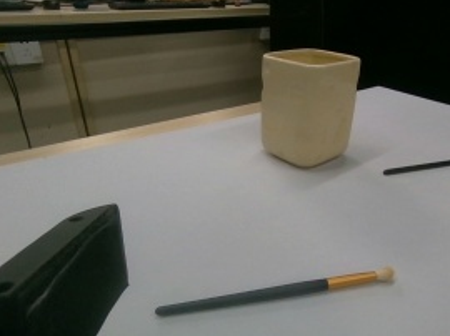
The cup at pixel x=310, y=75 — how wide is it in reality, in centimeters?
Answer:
9.8 centimeters
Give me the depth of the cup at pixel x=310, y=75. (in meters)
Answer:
0.337 meters
